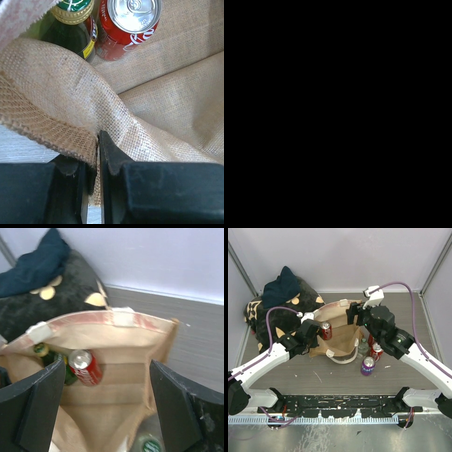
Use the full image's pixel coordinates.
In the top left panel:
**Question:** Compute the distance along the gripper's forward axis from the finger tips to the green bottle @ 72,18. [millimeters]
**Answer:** 44 millimeters.

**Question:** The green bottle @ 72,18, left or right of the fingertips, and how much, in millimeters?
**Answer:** Left by 14 millimeters.

